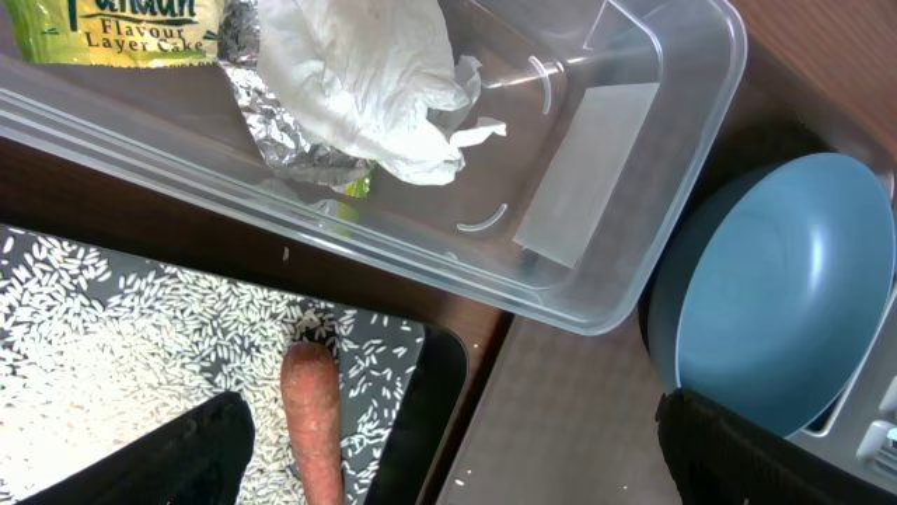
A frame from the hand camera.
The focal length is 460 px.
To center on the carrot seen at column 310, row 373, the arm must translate left.
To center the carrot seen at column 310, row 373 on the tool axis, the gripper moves 6.5 cm left and 7.1 cm down.
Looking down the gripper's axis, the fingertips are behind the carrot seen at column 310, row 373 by 9.4 cm.
